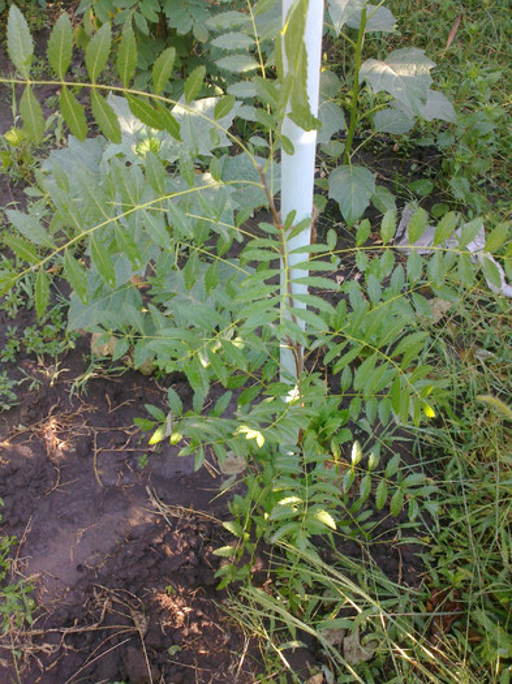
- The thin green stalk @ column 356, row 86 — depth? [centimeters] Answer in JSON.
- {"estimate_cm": 198}
